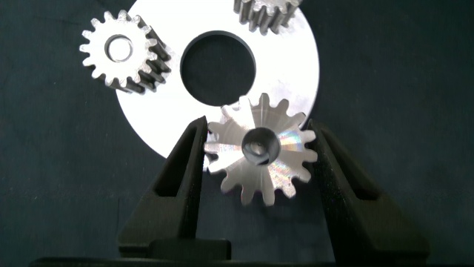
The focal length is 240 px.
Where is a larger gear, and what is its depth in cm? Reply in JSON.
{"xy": [257, 147], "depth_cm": 10.6}
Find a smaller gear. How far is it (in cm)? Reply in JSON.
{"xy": [129, 55], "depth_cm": 12.9}
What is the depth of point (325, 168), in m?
0.096
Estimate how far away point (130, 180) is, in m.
0.162
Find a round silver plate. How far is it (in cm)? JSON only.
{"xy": [160, 112], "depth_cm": 15.6}
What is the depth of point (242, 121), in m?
0.102
